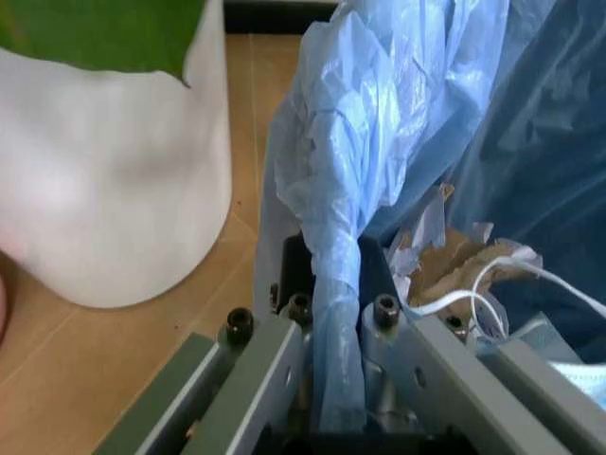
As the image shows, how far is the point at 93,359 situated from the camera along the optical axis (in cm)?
43.1

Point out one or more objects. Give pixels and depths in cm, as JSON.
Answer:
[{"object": "bag", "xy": [379, 134], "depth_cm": 11.4}]

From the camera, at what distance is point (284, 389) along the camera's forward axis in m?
0.081

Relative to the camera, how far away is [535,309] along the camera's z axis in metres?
0.205

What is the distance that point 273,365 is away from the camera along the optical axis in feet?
0.239

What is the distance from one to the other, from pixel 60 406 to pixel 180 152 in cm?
31.3

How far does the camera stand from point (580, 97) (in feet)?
0.522

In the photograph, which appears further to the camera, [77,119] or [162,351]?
[162,351]

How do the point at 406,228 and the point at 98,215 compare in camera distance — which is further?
the point at 98,215

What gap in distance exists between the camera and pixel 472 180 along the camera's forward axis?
20.3 centimetres

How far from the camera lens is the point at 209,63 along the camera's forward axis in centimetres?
32.7

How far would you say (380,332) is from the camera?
0.091 meters

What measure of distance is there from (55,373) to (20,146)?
0.964 ft

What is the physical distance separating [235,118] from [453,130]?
540 millimetres

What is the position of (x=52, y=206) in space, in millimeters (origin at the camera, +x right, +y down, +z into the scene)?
(-236, -16, 289)

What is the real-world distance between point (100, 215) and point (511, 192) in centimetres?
36.5

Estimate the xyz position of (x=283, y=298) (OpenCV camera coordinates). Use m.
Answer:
(-0.006, 0.018, 0.106)

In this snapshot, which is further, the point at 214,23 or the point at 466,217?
the point at 214,23
